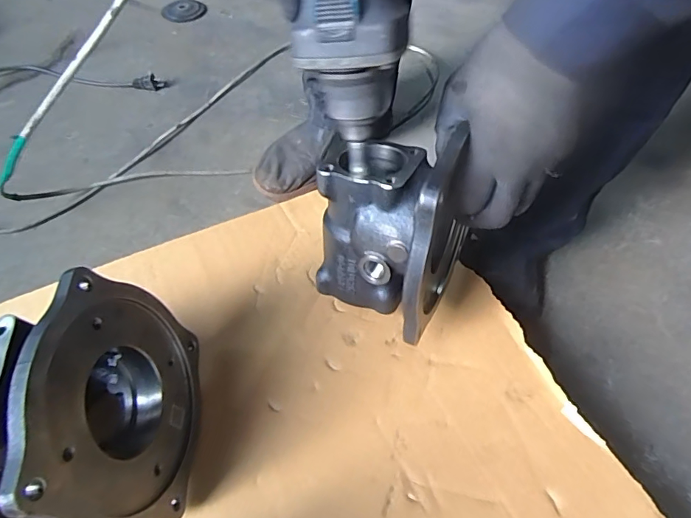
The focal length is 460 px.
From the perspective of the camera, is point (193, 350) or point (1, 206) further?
point (1, 206)

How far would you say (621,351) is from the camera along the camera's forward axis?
0.538 meters

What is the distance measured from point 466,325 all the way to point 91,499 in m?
0.313

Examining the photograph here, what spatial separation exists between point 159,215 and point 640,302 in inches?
25.26

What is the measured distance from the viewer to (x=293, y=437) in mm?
355

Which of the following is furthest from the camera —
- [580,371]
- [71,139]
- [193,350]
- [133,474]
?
[71,139]

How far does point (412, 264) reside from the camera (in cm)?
29.4

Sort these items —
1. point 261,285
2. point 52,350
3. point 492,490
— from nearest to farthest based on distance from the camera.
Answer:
point 52,350
point 492,490
point 261,285

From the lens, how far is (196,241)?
0.468 metres

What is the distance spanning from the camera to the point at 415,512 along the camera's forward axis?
328mm

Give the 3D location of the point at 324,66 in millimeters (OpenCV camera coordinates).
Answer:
(-14, -115, 275)

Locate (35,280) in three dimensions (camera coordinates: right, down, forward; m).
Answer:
(-0.434, 0.031, 0.602)

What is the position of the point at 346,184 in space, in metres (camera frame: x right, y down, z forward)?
(0.000, -0.054, 0.334)

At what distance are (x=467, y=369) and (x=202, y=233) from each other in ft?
0.960

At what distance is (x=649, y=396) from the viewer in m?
0.507

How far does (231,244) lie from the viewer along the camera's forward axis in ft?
1.531

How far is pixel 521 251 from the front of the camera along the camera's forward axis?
1.726 feet

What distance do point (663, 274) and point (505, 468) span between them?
39.9 cm

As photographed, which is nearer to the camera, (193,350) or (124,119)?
(193,350)

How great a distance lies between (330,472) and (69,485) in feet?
0.589

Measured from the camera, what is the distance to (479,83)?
1.026 ft

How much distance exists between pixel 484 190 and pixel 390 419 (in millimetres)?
190
